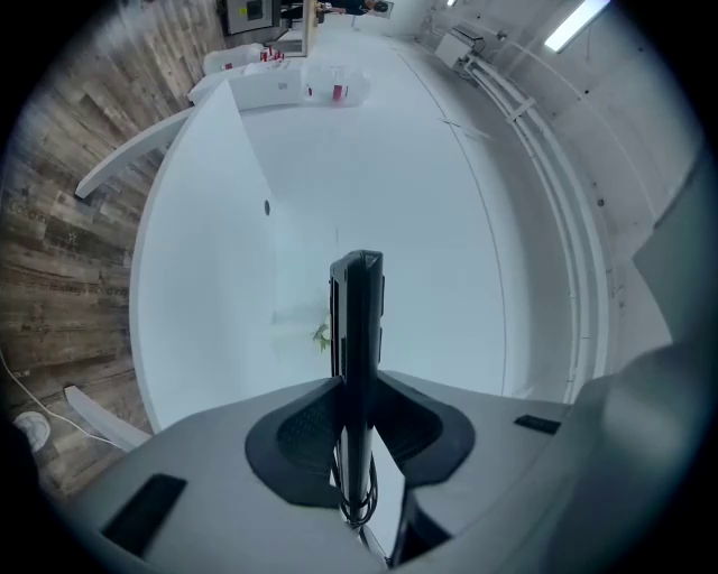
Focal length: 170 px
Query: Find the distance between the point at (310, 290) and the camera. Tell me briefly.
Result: The point at (310, 290) lies at roughly 31.0 inches from the camera.
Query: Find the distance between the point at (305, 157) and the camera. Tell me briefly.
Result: The point at (305, 157) lies at roughly 33.7 inches from the camera.
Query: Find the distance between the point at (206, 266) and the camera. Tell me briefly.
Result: The point at (206, 266) lies at roughly 11.5 inches from the camera.
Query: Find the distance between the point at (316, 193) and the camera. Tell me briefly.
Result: The point at (316, 193) lies at roughly 33.2 inches from the camera.
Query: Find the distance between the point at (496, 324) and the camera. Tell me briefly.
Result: The point at (496, 324) lies at roughly 39.3 inches from the camera.
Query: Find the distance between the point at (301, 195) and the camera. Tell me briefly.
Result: The point at (301, 195) lies at roughly 32.5 inches from the camera.
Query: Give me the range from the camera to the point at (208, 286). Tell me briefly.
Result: The estimated depth of the point at (208, 286) from the camera is 11.6 inches.
